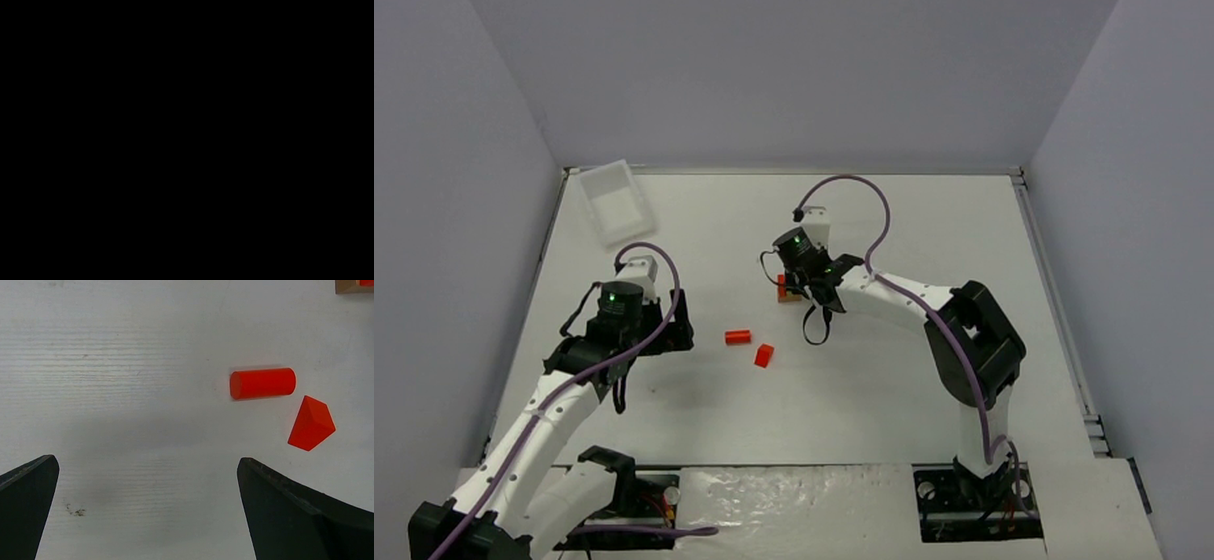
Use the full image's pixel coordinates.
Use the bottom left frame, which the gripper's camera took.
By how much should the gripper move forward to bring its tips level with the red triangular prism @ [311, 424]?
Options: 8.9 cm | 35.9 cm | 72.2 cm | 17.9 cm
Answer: 8.9 cm
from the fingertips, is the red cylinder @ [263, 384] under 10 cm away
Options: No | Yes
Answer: No
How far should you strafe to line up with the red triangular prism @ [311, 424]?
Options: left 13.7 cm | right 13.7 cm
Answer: right 13.7 cm
